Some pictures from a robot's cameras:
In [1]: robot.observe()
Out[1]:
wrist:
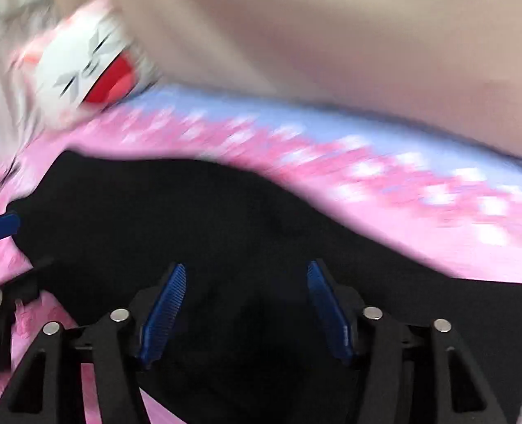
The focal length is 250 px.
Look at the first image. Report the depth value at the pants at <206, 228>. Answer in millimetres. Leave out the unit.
228

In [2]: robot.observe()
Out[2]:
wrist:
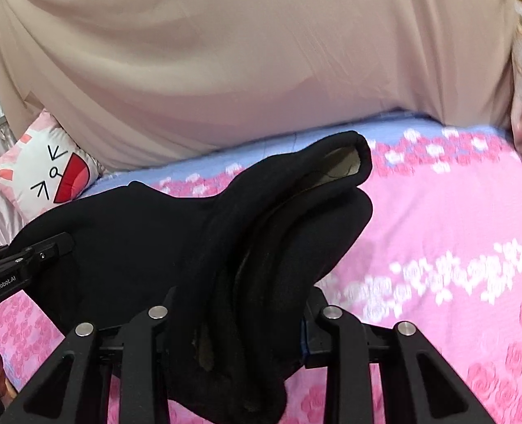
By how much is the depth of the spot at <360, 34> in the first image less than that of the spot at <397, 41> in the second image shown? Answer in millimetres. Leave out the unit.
83

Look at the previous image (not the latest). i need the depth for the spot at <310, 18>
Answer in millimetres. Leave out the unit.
252

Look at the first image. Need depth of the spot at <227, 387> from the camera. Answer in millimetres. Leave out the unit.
139

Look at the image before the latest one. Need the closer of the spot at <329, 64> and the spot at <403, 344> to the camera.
spot at <403, 344>

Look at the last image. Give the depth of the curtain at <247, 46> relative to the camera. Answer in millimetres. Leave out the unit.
375

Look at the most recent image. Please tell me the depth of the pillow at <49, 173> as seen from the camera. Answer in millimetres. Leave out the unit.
642

